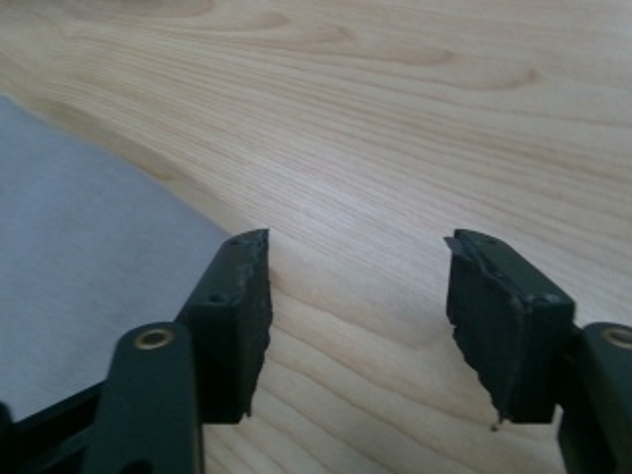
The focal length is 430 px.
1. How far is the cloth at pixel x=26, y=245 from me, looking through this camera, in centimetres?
Estimated at 15.8 centimetres.
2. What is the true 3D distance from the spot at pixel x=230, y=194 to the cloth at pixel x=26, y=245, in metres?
Estimated: 0.076 metres.
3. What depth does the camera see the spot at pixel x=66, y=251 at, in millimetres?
It's about 151 millimetres away.
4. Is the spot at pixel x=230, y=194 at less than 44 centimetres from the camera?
Yes
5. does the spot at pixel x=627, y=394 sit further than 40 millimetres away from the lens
Yes
